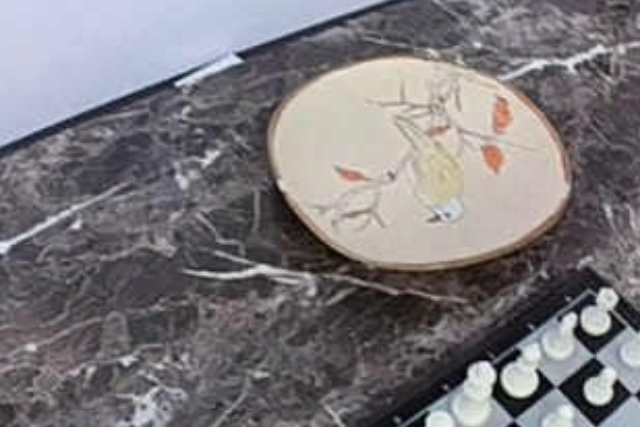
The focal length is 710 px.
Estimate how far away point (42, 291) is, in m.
0.412
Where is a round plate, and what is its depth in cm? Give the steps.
Position in the image: (415, 162)
Opposite edges: (272, 162), (568, 162)
Span in pixels = 568 - 272 = 296 px
Actual span: about 19.7 cm
Distance = focal length * actual span / span in pixels = 710 * 19.7 / 296 = 47.3 cm
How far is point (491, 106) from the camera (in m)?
0.512
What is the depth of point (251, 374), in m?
0.378
